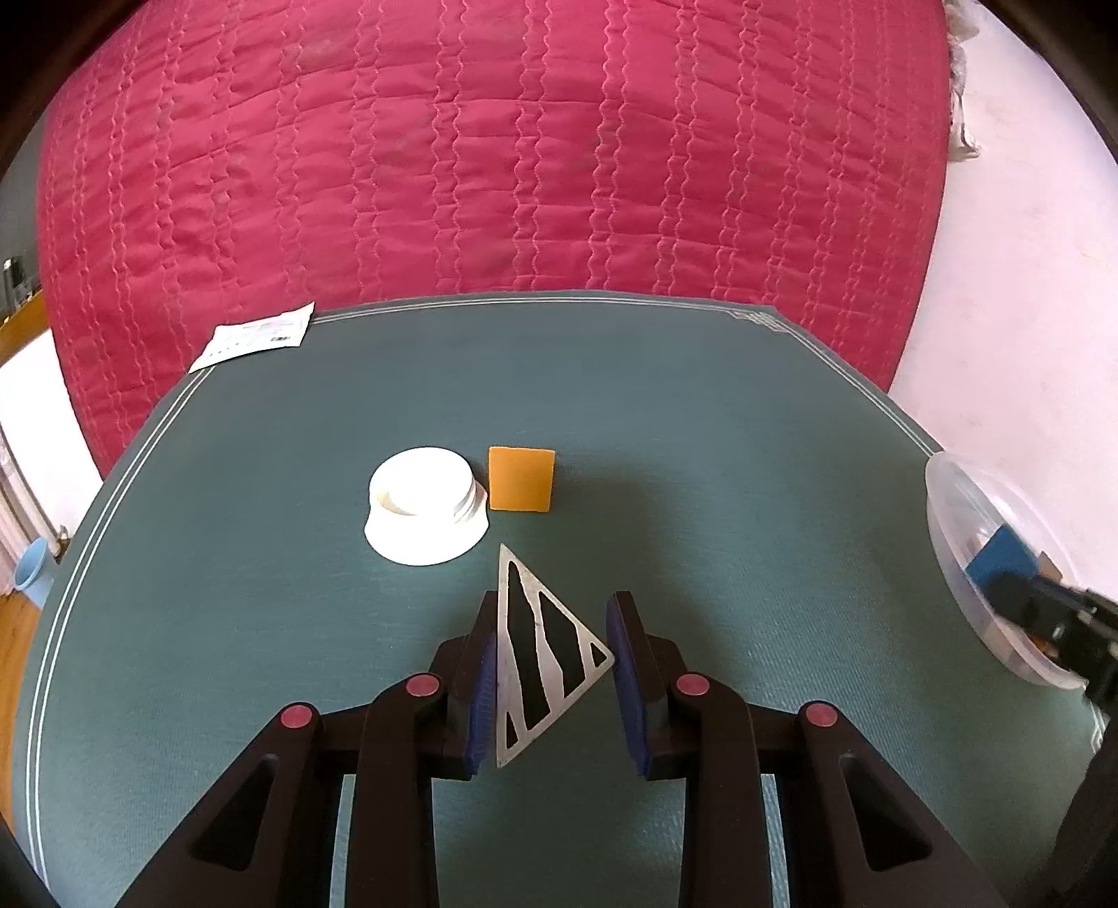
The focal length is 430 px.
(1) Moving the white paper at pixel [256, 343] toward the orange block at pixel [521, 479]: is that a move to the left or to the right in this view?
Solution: right
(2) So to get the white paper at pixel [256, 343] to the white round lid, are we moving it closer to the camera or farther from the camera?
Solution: closer
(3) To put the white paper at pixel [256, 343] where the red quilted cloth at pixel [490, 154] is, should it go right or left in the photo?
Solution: right
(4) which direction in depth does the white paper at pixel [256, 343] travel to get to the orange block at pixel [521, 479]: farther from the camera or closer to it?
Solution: closer
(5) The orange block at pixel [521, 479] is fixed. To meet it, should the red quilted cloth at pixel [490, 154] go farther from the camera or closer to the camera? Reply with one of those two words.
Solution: closer
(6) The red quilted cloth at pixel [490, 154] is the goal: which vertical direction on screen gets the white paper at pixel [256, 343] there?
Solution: up
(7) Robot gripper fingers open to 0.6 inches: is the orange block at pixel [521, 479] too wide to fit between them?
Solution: yes
